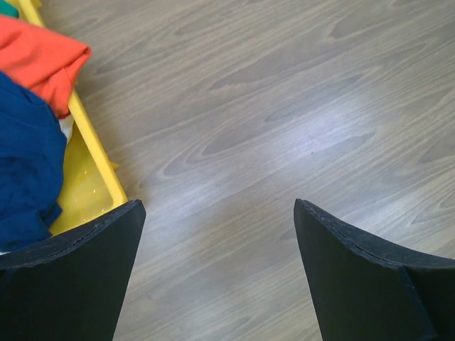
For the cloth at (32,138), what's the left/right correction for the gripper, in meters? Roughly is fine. Best guess: 0.20 m to the left.
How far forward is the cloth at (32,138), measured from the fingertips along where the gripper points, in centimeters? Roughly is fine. Looks like 13 cm.
